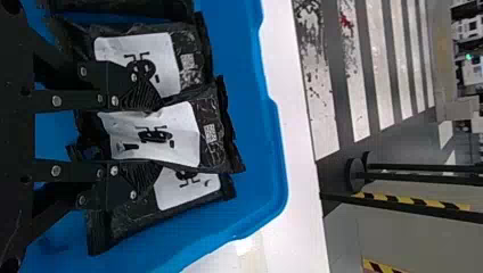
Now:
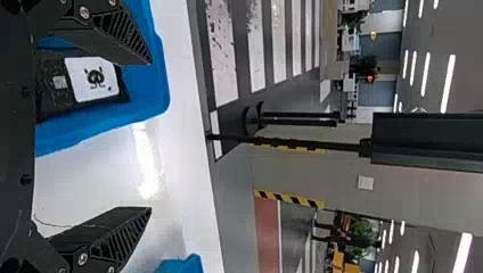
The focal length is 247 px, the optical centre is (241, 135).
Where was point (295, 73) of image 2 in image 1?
[405, 116]
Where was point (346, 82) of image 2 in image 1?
[477, 121]
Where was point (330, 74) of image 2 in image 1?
[451, 114]
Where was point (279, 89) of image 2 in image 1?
[387, 135]
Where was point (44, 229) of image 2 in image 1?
out of view
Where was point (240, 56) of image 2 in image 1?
[340, 103]
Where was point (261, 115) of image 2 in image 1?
[367, 168]
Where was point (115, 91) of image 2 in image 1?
[215, 186]
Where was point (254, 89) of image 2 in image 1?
[357, 138]
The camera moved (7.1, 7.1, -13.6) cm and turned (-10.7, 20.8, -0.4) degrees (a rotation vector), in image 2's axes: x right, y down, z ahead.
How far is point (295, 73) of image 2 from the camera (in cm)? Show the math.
Match in image 1: (405, 116)
Lens distortion: small
With the camera's turn undone = (405, 116) rotated by (10.7, -20.8, 0.4) degrees = (300, 75)
Shift in x = 300 - 295 = 5 px, too small to triangulate
Depth ≈ 424.8 cm
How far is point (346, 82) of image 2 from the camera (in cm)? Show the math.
Match in image 1: (477, 121)
Lens distortion: small
With the camera's turn undone = (477, 121) rotated by (10.7, -20.8, 0.4) degrees = (349, 83)
Shift in x = 349 - 346 = 3 px, too small to triangulate
Depth ≈ 983.1 cm
